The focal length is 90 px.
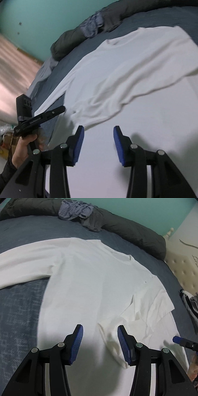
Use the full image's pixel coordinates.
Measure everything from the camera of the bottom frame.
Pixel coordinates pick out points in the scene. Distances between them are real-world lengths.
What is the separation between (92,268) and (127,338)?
6.95 inches

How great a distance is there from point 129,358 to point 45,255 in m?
0.239

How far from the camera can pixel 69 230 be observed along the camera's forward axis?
0.353 m

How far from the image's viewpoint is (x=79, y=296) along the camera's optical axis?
0.160 metres

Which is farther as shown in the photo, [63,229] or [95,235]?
[95,235]

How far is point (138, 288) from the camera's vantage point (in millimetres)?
266

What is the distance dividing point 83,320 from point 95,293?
0.058m

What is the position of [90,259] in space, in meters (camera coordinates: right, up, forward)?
(-0.022, 0.100, 0.236)

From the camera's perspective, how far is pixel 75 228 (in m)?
0.397

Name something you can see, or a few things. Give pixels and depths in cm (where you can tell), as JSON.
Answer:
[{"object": "blue bedspread", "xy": [8, 313]}, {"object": "dark grey rolled duvet", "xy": [130, 231], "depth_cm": 66.2}, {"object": "white long-sleeved shirt", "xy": [93, 283], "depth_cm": 19.1}, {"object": "cream tufted headboard", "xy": [190, 271]}, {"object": "crumpled blue checked garment", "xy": [75, 210]}]

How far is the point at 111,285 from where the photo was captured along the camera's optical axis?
0.703ft

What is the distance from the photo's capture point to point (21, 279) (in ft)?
0.401

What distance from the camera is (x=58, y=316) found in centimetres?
12.7

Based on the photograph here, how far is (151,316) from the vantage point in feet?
0.727

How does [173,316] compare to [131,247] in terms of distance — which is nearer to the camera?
[173,316]

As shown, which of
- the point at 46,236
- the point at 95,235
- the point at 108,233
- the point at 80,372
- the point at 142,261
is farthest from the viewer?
the point at 108,233

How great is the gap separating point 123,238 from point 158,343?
2.724ft

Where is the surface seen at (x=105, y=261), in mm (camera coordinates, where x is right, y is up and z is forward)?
(19, 107, 270)
